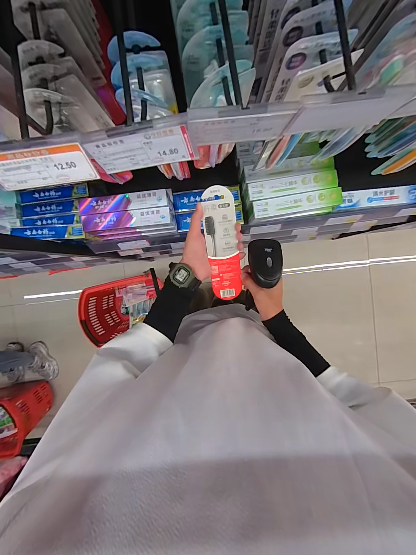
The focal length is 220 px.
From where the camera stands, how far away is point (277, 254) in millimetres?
416

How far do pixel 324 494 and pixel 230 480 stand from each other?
73 millimetres

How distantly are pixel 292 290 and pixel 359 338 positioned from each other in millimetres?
656

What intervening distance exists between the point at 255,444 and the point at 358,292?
1980mm

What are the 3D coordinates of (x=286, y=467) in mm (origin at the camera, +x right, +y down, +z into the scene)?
(67, 160, 188)

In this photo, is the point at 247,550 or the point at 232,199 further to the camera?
the point at 232,199

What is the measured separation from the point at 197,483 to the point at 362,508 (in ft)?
0.413

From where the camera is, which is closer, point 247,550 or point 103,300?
point 247,550

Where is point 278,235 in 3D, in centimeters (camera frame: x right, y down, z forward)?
(34.1, -20.3, 108.4)

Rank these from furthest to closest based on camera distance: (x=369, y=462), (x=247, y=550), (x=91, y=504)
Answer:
(x=369, y=462)
(x=91, y=504)
(x=247, y=550)

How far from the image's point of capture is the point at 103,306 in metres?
1.288

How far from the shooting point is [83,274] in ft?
6.020

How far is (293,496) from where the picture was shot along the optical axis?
0.168 metres

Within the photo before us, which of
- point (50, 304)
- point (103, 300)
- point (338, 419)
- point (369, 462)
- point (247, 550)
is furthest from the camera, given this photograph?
point (50, 304)

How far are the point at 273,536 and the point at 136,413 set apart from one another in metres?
0.176

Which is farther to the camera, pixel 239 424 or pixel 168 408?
pixel 168 408

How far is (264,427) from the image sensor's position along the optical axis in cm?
22.8

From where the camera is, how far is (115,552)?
153mm

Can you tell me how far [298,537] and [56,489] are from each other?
0.195 metres

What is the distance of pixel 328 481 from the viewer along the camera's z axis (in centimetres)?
18.3

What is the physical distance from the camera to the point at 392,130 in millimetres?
376

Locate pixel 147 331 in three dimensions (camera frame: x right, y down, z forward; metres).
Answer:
(-0.112, 0.099, 0.408)

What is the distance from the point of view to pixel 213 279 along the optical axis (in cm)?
46.0
